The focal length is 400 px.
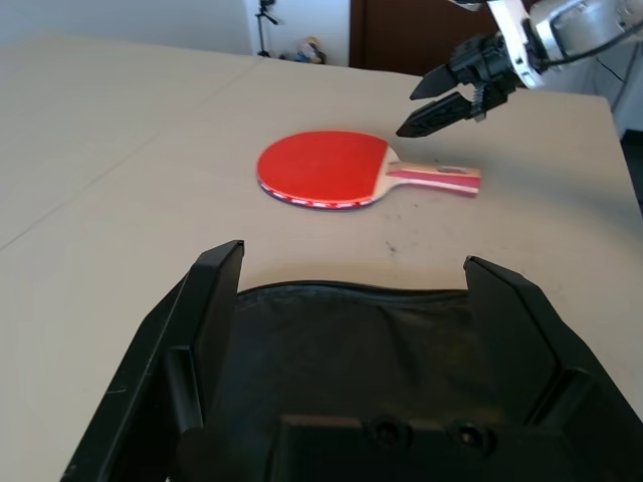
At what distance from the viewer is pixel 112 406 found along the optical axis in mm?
65

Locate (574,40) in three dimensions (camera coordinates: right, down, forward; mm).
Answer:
(193, -155, 300)

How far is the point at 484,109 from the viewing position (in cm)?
36.8

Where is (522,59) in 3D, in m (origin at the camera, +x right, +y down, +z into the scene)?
(0.165, -0.150, 0.321)

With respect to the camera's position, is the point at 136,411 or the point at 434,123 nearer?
the point at 136,411

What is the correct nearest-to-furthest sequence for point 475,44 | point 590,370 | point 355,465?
point 355,465 < point 590,370 < point 475,44

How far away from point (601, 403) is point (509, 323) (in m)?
0.028

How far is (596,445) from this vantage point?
73 millimetres

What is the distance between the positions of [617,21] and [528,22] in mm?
59

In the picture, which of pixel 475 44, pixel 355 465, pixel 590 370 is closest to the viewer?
pixel 355 465

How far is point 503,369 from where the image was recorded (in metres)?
0.099

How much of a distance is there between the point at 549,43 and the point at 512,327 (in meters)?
0.307

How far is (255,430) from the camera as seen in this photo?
25.4 cm

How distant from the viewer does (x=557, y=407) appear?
0.082m

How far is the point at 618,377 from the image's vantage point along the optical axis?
27.5 centimetres

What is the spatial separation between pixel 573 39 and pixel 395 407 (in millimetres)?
303

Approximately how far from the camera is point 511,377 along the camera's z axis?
3.76 inches

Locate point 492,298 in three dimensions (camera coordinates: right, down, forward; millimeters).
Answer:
(47, 15, 109)

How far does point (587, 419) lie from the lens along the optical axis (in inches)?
3.00

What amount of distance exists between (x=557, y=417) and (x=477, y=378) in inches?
7.99

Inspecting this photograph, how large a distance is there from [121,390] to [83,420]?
25.1 cm

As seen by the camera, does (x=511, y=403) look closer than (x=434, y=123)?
Yes
